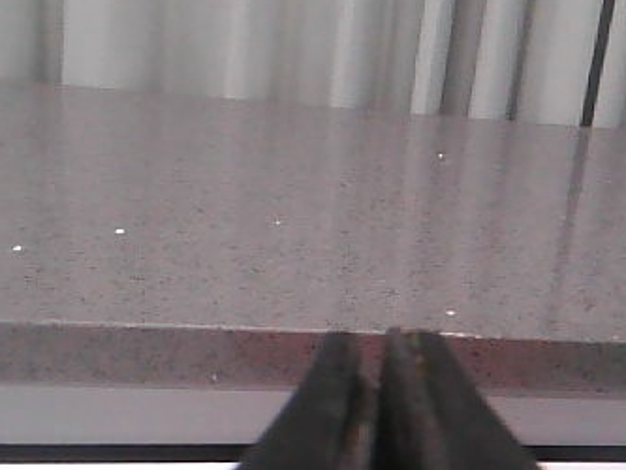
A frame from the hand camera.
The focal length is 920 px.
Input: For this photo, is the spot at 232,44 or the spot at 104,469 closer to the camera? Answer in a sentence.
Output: The nearer to the camera, of the spot at 232,44 and the spot at 104,469, is the spot at 104,469.
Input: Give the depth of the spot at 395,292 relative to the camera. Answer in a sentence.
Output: In camera coordinates, the spot at 395,292 has a depth of 0.647 meters.
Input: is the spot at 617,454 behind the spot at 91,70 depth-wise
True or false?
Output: False
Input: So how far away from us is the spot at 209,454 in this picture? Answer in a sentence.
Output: From the lens, the spot at 209,454 is about 0.618 meters away.
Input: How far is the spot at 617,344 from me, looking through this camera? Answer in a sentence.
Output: The spot at 617,344 is at a depth of 0.602 meters.
